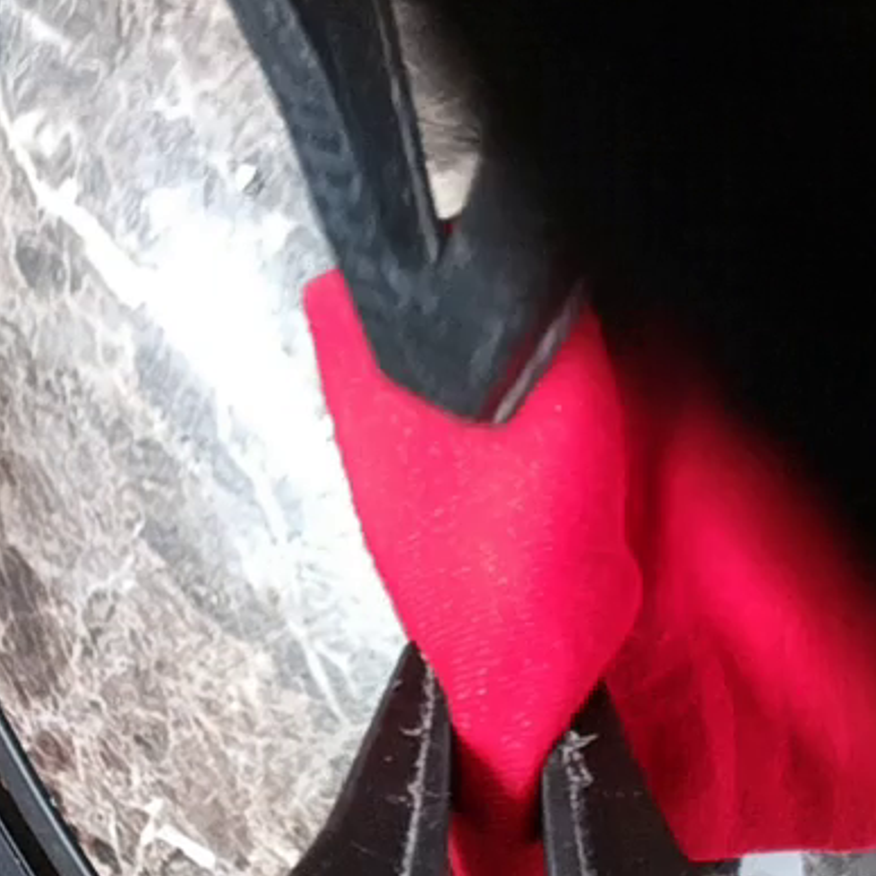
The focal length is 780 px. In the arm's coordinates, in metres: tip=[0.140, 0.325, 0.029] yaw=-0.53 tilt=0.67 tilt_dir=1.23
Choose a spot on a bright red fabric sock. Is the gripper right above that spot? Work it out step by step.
Bright red fabric sock: pixel (614, 537)
Spot straight below the gripper: (495, 647)
Offset right in the picture ≈ 0.012 m
Offset up in the picture ≈ 0.013 m
Picture right, in the arm's axes = (cos(yaw), sin(yaw)) = (cos(-0.53), sin(-0.53)) = (0.863, -0.506)
Picture up, in the arm's axes = (-sin(yaw), cos(yaw)) = (0.506, 0.863)
Move = offset right × picture right + offset up × picture up = 0.012 × (0.863, -0.506) + 0.013 × (0.506, 0.863) = (0.017, 0.005) m
Target = tip + move = (0.140, 0.325) + (0.017, 0.005) = (0.157, 0.330) m
Length of the move = √(0.017² + 0.005²) = 0.018 m
Lined up (within 0.02 m)? 0.018 < 0.02, so yes
